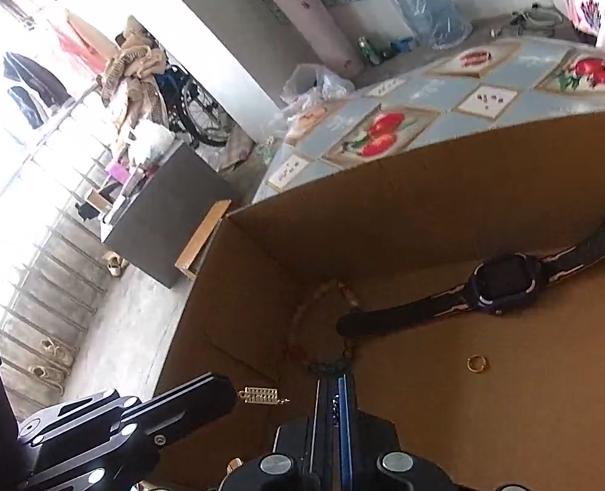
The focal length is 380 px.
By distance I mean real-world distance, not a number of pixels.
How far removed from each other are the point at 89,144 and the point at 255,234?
266.0 cm

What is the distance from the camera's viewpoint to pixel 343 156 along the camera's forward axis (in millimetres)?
487

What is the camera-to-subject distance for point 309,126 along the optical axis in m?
0.61

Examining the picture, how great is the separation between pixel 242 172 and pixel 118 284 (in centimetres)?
108.8

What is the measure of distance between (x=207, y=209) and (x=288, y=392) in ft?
4.57

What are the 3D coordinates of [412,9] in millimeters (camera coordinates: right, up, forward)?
(494, 1173, 1516)

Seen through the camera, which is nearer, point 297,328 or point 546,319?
point 546,319

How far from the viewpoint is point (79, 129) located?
2.31 metres

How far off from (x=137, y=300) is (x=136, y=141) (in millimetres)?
824

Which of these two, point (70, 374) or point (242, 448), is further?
point (70, 374)

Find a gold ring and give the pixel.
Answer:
(478,364)

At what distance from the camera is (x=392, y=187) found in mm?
242

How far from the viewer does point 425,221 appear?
256 millimetres

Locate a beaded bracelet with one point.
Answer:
[299,315]

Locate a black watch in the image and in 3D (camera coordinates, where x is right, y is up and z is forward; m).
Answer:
(505, 281), at (0.137, -0.021, 0.229)

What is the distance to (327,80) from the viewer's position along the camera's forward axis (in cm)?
164.8

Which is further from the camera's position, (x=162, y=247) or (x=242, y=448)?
(x=162, y=247)

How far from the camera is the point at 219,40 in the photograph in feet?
5.08

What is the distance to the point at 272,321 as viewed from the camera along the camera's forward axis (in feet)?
1.08

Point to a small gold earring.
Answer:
(263,395)

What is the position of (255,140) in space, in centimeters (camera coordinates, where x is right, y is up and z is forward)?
(-26.0, 58.0, 201.2)
